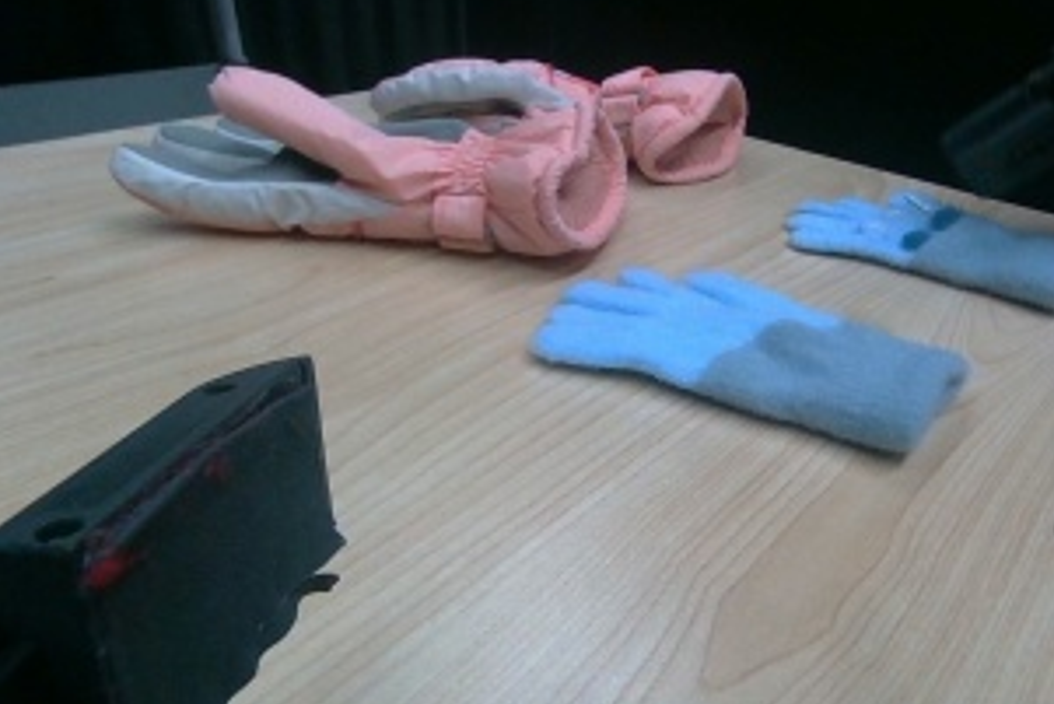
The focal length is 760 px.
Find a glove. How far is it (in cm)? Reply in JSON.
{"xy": [807, 369], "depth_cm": 23.2}
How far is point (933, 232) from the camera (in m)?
0.344
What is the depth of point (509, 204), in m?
0.290
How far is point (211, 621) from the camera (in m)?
0.071
